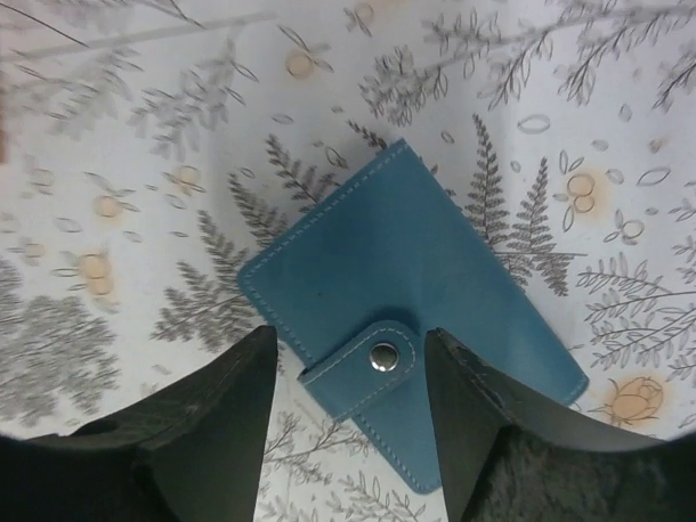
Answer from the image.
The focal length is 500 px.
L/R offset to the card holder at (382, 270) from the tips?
right 10 mm
